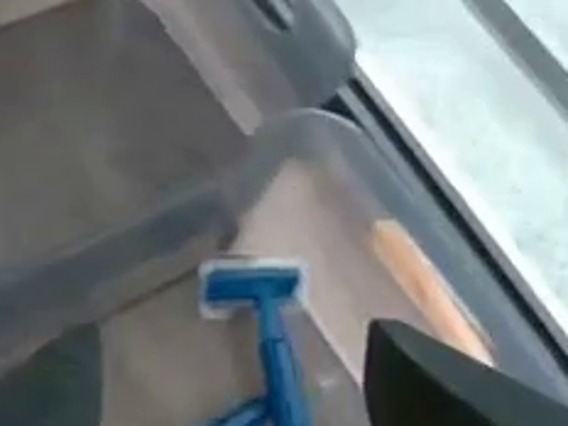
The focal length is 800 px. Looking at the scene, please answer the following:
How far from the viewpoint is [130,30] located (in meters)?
0.350

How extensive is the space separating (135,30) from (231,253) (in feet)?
0.374

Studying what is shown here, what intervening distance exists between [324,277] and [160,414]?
0.086m

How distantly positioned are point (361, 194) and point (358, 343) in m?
0.068

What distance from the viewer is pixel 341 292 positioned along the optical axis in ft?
1.041

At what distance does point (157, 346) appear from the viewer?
28.5 centimetres

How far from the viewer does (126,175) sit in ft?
1.038

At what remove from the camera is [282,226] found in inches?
12.75

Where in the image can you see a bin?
(375, 287)

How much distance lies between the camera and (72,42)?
0.339m

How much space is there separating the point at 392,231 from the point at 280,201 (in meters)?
0.075

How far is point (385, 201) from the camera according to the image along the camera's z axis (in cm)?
26.4

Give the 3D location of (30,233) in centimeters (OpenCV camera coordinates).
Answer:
(-9.6, 0.8, 29.3)

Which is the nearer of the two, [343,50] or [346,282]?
[343,50]

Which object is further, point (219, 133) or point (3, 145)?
point (219, 133)

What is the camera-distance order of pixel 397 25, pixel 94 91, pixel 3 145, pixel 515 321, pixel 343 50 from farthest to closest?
pixel 397 25, pixel 94 91, pixel 3 145, pixel 343 50, pixel 515 321

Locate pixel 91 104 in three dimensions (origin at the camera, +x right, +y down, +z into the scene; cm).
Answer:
(-8.1, -4.6, 32.8)

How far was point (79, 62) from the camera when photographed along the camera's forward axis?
1.102ft
